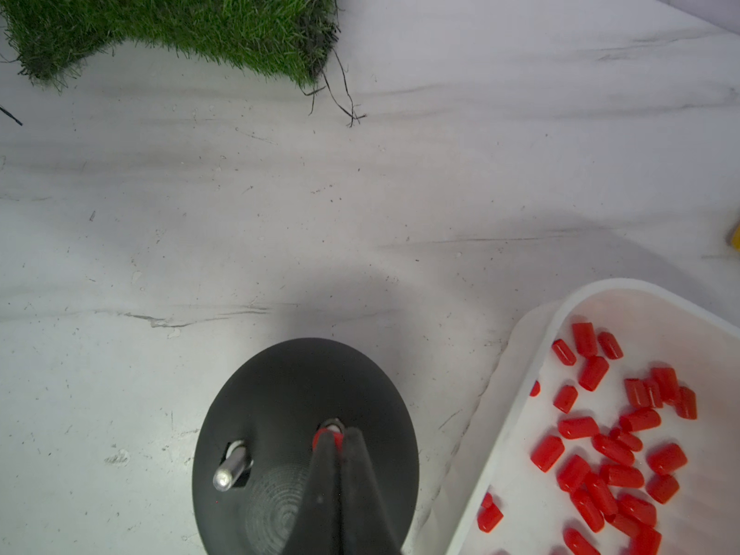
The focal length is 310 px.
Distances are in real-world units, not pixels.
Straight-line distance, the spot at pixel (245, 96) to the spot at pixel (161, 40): 8.2 cm.
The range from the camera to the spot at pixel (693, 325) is 20.6 cm.
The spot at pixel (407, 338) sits 24.5 cm from the camera.
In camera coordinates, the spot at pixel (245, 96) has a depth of 26.0 cm.
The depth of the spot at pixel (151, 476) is 21.8 cm.
